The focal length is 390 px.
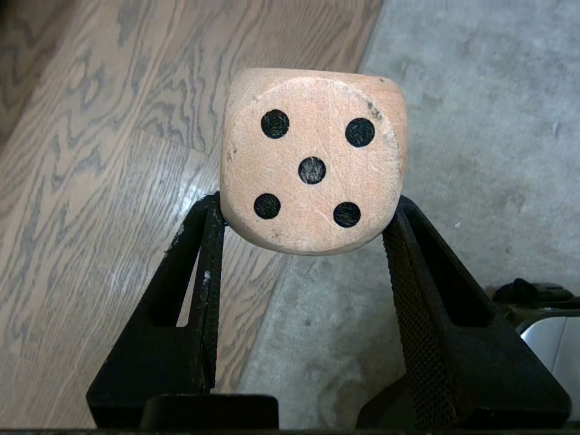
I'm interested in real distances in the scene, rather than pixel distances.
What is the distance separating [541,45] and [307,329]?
1.863 feet

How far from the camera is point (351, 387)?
22.85 inches

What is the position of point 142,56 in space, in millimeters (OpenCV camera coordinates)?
(-234, -255, 611)

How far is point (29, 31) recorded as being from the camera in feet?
1.98

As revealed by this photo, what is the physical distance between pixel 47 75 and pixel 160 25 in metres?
0.20

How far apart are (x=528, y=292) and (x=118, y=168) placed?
60.0cm

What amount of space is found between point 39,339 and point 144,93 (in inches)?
16.37

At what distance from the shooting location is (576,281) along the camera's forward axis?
0.61 m

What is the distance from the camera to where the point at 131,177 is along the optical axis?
0.60 m

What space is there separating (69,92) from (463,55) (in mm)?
620

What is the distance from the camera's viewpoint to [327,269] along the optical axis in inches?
23.47

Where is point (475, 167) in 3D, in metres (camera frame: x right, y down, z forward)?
(0.281, -0.077, 0.616)

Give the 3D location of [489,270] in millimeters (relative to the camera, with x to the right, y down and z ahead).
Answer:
(297, 80, 605)

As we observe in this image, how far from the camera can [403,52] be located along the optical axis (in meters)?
0.62

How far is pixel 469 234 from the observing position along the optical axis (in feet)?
2.00

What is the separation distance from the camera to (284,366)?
57.9 cm

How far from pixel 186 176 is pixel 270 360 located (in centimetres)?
30.6

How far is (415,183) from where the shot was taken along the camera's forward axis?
611 millimetres
